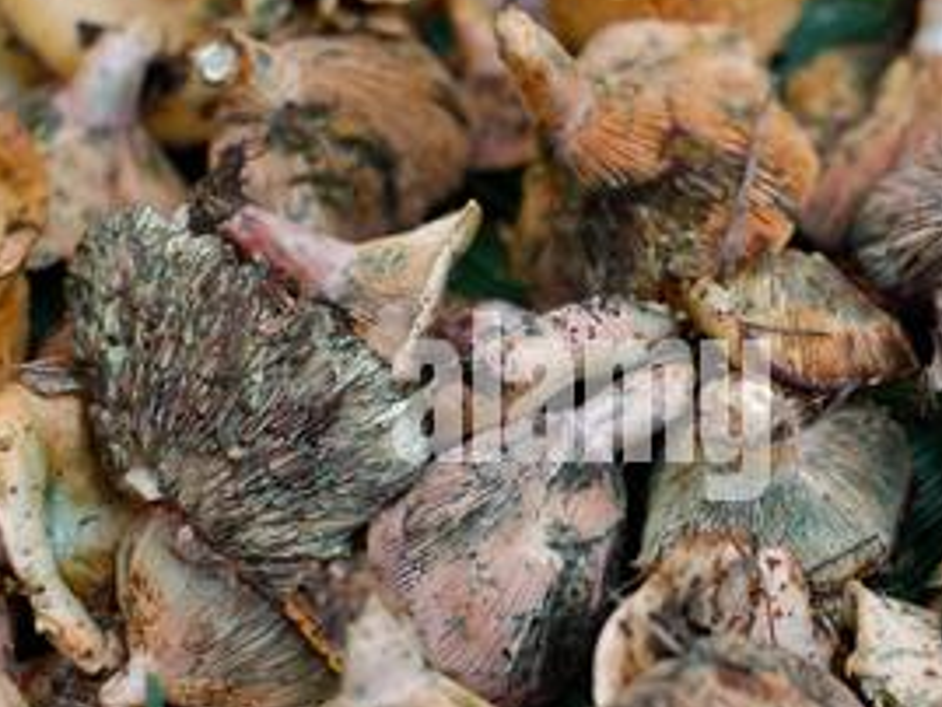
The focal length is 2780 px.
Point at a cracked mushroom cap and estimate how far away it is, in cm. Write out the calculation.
Location: (236, 397)
Opposite edges: (85, 239), (358, 526)
Span in the image = √((358 − 85)² + (526 − 239)²) = 396 px
True span ≈ 7.6 cm
Distance from the camera = focal length × true span ÷ span in the image = 2780 × 7.6 ÷ 396 = 53.4 cm
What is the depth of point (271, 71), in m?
0.62
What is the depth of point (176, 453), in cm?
53.4
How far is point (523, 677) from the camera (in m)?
0.55
